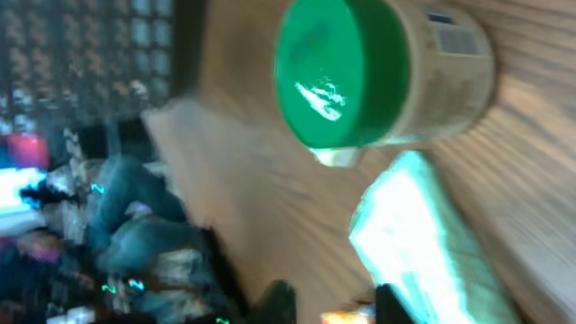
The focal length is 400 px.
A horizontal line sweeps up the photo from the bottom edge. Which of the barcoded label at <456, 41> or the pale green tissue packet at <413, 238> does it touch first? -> The pale green tissue packet.
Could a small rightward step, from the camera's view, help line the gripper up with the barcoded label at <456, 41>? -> Yes.
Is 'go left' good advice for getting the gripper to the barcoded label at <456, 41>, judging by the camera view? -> No.
